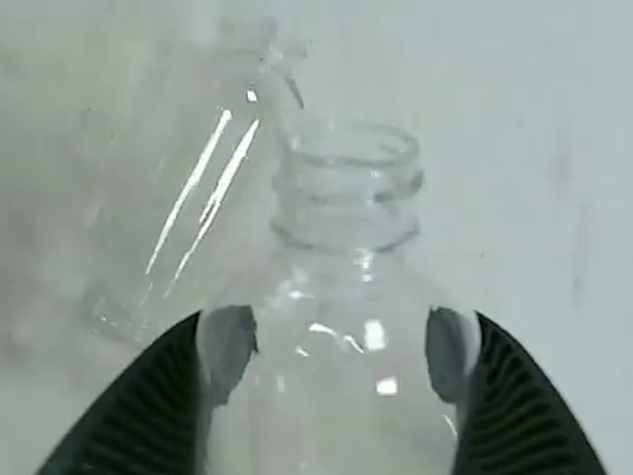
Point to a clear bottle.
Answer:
(343, 280)

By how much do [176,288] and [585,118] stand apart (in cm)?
16.3

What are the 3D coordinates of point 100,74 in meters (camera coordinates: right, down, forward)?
(-0.075, -0.057, 0.237)

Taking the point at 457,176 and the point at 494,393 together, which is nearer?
the point at 494,393

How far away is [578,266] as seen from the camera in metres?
0.243

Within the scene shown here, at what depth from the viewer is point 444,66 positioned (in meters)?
0.241

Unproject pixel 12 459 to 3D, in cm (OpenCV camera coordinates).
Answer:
(-10.6, 7.8, 23.7)

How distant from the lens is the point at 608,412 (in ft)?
0.795

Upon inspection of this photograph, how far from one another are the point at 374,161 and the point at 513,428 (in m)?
0.151

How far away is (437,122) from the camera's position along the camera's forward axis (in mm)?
241

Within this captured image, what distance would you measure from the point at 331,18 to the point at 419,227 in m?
0.082

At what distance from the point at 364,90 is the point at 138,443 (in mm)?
172

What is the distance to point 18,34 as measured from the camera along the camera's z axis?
0.237 metres

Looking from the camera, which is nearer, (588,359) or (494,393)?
(494,393)

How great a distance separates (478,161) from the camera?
242mm

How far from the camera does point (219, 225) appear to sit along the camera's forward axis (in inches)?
9.38

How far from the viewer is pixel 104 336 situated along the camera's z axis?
0.780 feet

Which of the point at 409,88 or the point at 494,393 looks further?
the point at 409,88
